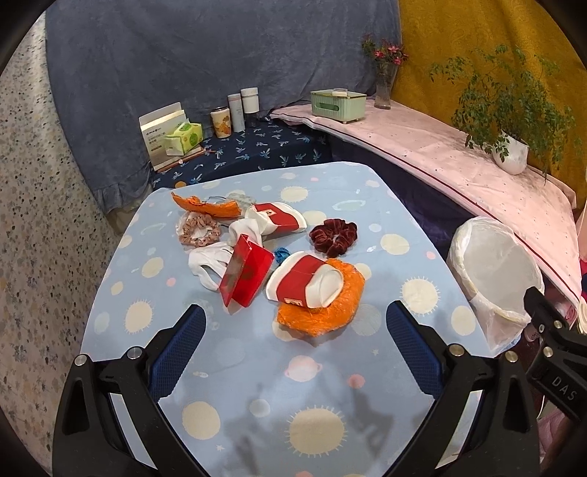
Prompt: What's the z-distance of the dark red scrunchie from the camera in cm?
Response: around 38.2 cm

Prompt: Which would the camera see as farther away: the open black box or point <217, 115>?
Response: no open black box visible

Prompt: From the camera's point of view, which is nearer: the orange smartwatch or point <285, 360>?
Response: not found

